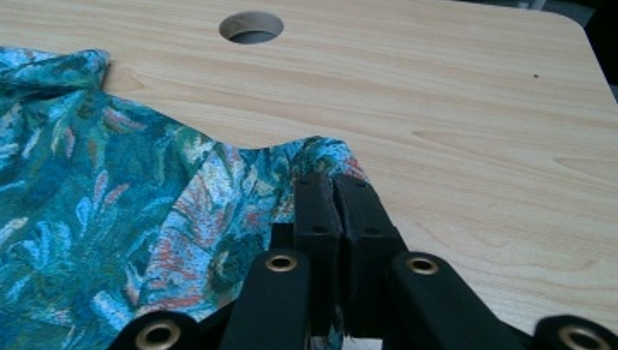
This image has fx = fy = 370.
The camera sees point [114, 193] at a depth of 17.0 cm.
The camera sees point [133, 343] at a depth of 5.4 cm.
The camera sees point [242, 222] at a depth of 16.9 cm.
